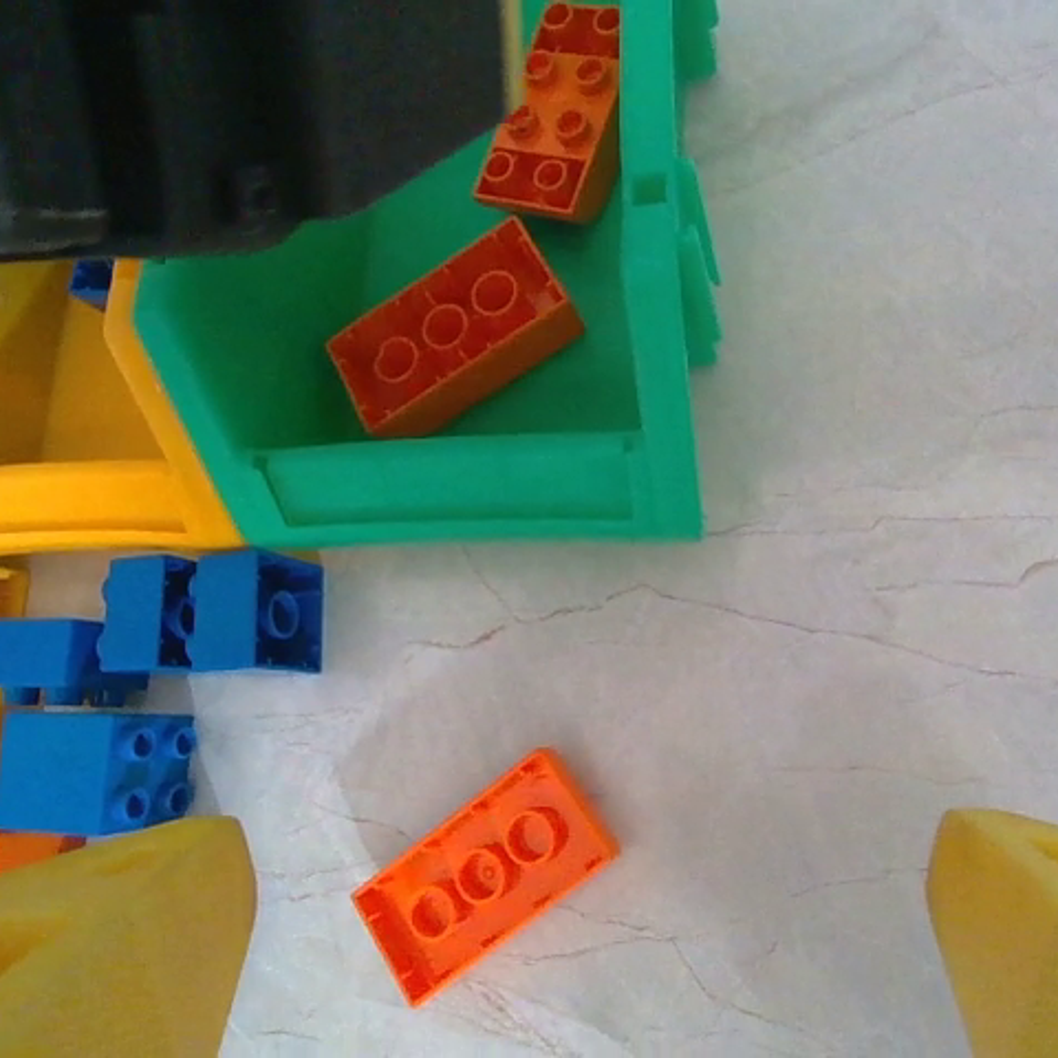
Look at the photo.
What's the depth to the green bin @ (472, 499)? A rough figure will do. 8 inches
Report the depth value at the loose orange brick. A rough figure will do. 8 inches
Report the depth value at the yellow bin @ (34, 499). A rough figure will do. 10 inches
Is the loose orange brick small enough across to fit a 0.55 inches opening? no
